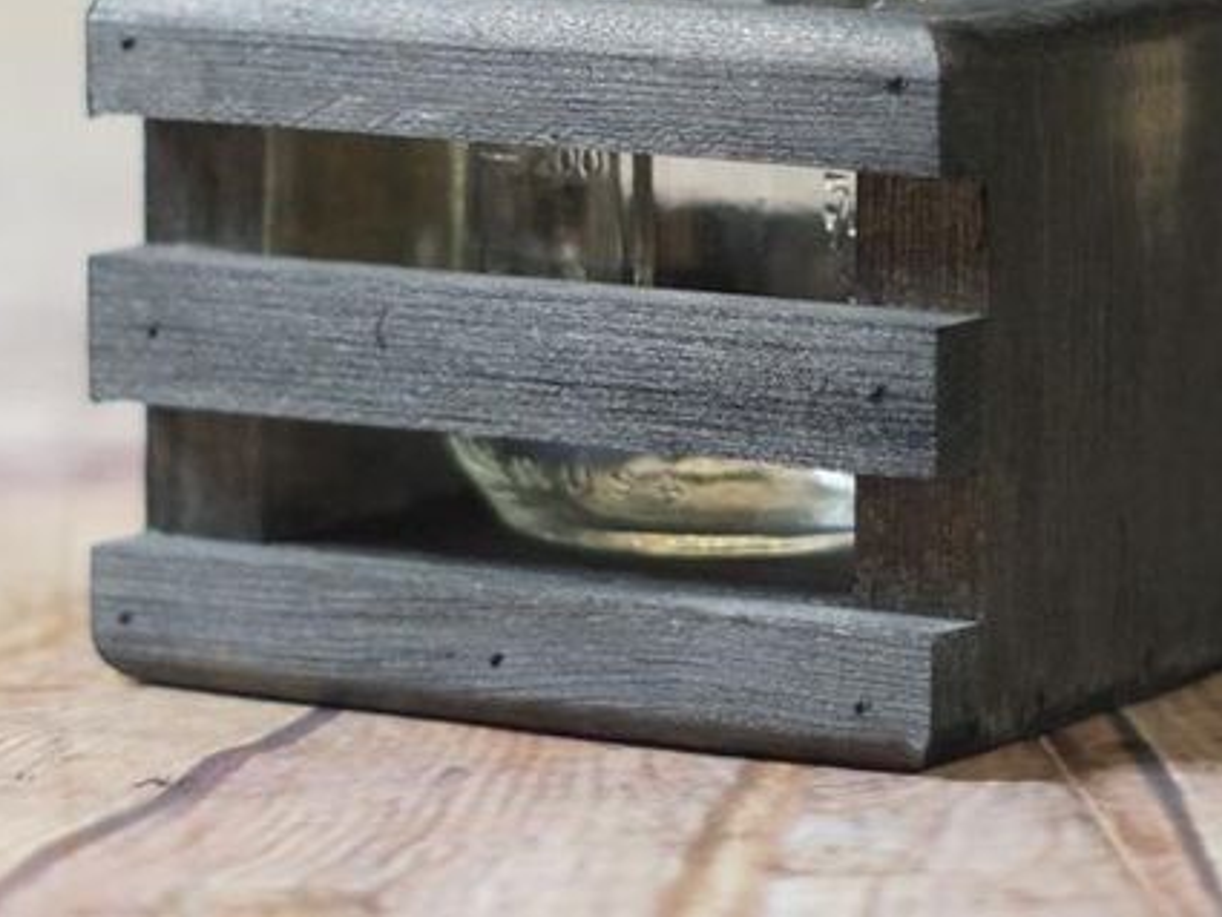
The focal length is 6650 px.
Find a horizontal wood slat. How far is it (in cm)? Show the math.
Position in the image: (530, 357)
Opposite edges: (90, 323), (970, 401)
Size in pixels = √((970 − 90)² + (401 − 323)²) = 883 px
Physical size ≈ 10.8 cm
Distance from the camera = focal length × physical size ÷ size in pixels = 6650 × 10.8 ÷ 883 = 81.3 cm
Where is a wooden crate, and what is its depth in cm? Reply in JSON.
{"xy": [944, 372], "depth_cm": 78.9}
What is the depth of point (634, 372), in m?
0.807
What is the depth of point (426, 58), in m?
0.816
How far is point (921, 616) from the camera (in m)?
0.799
